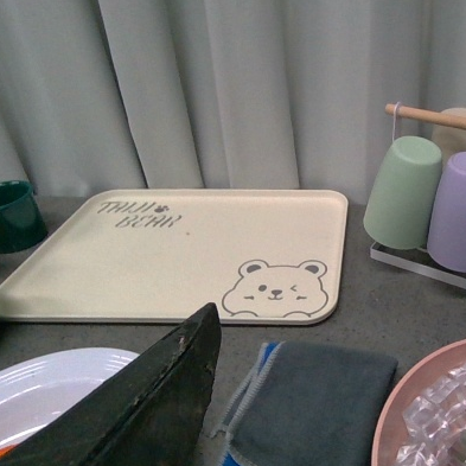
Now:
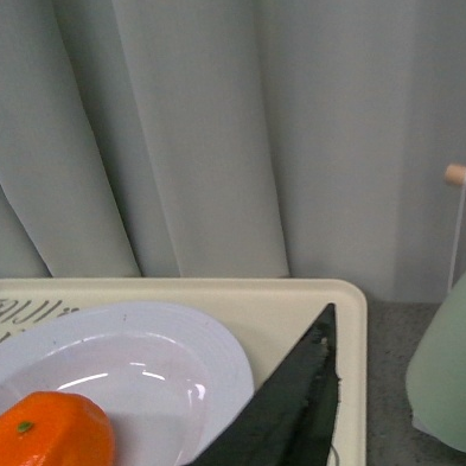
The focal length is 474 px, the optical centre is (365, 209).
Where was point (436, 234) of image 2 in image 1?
hidden
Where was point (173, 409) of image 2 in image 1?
[233, 246]
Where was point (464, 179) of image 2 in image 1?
[394, 111]
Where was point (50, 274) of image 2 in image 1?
[145, 183]
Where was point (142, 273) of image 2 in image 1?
[204, 184]
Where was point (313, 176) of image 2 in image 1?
[316, 118]
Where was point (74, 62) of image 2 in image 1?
[176, 45]
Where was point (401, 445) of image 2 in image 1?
[363, 263]
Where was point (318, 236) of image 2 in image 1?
[318, 158]
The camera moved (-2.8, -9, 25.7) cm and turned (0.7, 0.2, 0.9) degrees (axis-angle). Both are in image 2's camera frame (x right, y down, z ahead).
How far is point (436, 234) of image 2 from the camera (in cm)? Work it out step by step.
Same point in image 1: hidden, so can't triangulate
Depth ~ 40.3 cm
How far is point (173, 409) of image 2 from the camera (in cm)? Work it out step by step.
Same point in image 1: (233, 246)
Lens distortion: small
Without the rotation = (233, 246) rotated by (-0.7, -0.2, -0.9) degrees = (232, 254)
Shift in y = 254 - 409 = -155 px
Pixels from centre = 254 - 209 = 45 px
Depth = (focal length * move down - pixels from centre * move ahead) / shift = (474 * (-9) - 45 * 25.7) / (-155) = (-4266 - 1156.5) / (-155) = -5422.5 / (-155) = 35.0 cm
